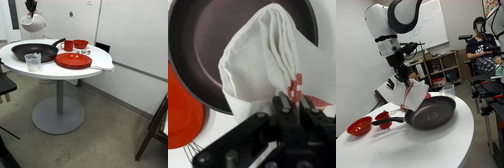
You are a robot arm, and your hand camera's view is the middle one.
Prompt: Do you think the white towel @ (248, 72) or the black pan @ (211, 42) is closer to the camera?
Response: The white towel.

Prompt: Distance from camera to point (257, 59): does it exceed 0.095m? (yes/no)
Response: Yes.

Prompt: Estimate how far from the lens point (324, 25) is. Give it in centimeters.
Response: 36.6cm.

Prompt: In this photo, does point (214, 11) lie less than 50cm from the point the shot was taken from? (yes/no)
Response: Yes.

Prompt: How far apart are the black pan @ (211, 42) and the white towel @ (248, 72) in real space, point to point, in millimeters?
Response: 265mm.

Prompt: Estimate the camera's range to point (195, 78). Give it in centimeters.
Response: 41.6cm.

